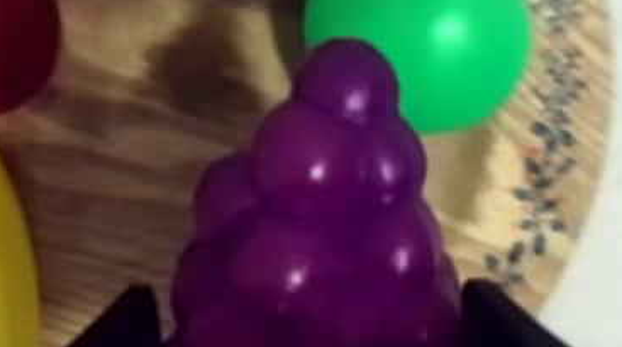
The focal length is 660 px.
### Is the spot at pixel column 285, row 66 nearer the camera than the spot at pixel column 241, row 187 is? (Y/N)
N.

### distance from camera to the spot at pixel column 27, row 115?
~214 mm.

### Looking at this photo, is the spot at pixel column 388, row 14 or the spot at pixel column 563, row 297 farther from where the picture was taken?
The spot at pixel column 563, row 297.

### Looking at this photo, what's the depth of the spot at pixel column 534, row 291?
~252 mm.

